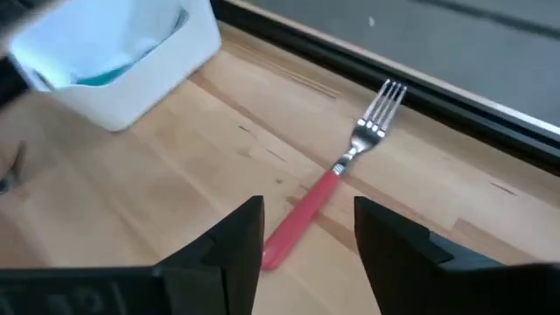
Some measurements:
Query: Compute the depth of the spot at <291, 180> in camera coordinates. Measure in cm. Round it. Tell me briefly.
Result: About 26 cm from the camera.
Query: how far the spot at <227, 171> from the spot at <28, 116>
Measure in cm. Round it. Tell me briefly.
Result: They're about 31 cm apart.
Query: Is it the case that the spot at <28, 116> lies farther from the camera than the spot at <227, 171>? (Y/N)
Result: Y
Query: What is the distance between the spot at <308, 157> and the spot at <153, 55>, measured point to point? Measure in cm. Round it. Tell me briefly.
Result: Around 19 cm, point to point.
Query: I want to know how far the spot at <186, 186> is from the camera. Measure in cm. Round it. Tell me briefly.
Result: 27 cm from the camera.
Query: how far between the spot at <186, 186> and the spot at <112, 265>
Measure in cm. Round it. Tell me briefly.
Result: Best guess: 9 cm.
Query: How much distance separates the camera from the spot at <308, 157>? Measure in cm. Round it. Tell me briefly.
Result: Somewhere near 26 cm.
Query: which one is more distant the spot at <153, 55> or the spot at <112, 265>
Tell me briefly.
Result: The spot at <153, 55> is the more distant one.
